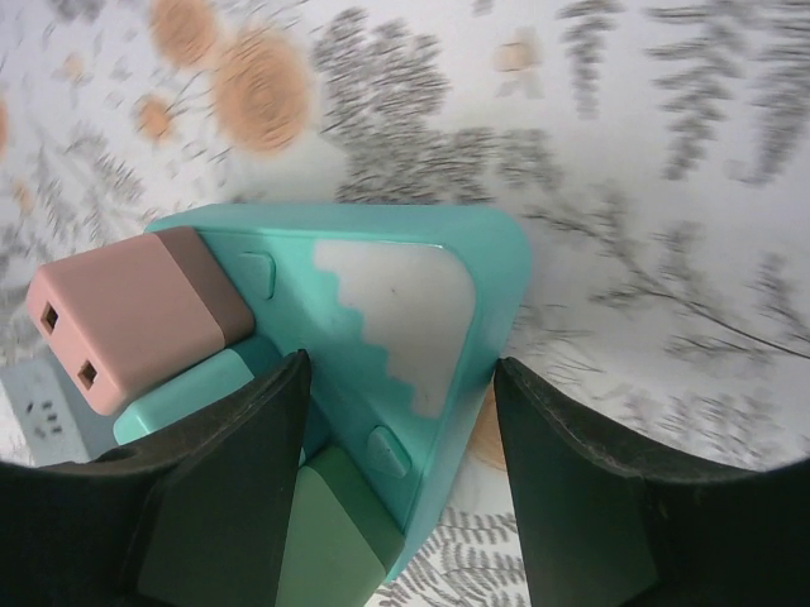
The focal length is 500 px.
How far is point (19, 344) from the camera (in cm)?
28.1
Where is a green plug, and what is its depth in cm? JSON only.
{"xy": [336, 531], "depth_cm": 13.7}
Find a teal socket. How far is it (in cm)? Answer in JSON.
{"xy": [418, 316], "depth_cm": 12.3}
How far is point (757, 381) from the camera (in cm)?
14.0
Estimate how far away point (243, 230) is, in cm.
14.5
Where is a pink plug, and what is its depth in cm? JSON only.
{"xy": [127, 316], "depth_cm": 13.0}
